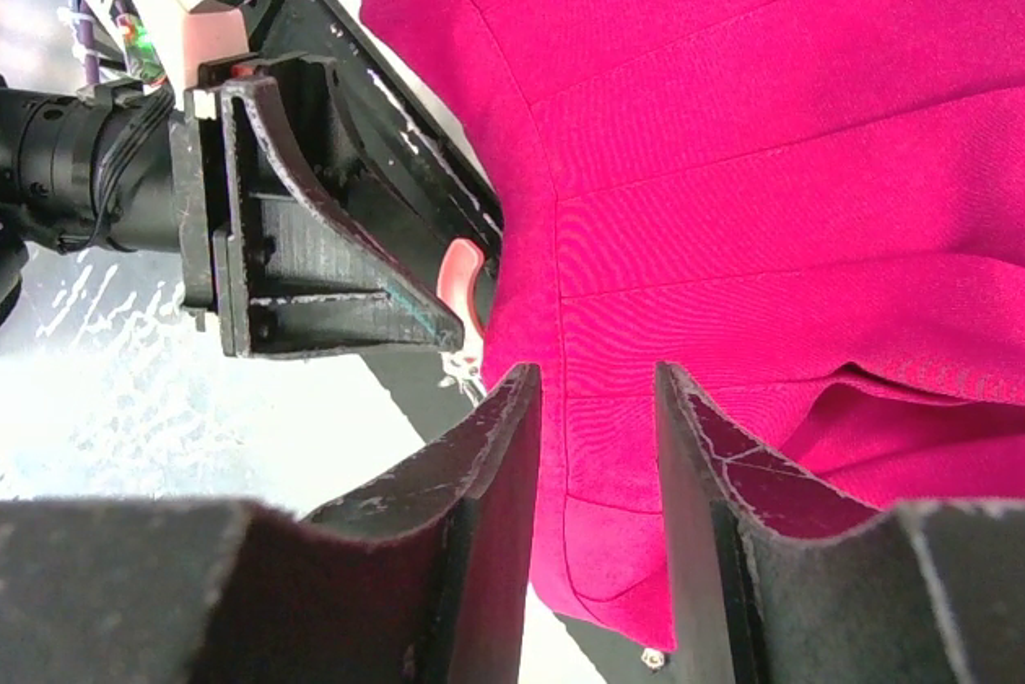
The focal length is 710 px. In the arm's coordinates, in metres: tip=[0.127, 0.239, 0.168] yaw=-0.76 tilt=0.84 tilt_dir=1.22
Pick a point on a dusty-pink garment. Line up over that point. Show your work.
Dusty-pink garment: at (882, 137)
Spot straight below the gripper: (732, 302)
Offset right in the picture ≈ 0.049 m
Offset up in the picture ≈ 0.057 m
Picture right, in the arm's axes = (cos(yaw), sin(yaw)) = (cos(-0.76), sin(-0.76)) = (0.725, -0.689)
Picture up, in the arm's axes = (-sin(yaw), cos(yaw)) = (0.689, 0.725)
Move = offset right × picture right + offset up × picture up = 0.049 × (0.725, -0.689) + 0.057 × (0.689, 0.725) = (0.075, 0.008) m
Target = tip + move = (0.127, 0.239) + (0.075, 0.008) = (0.202, 0.247) m
Length of the move = √(0.075² + 0.008²) = 0.075 m
Lined up before the move (within 0.02 m)? 0.075 ≥ 0.02, so no
